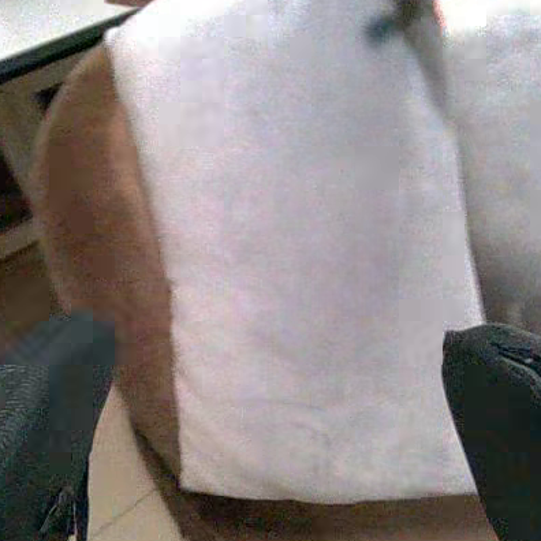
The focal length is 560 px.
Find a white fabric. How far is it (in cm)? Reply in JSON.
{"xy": [295, 141], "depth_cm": 34.3}
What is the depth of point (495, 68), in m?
0.516
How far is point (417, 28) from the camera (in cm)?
33.3
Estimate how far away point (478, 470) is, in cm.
9.1
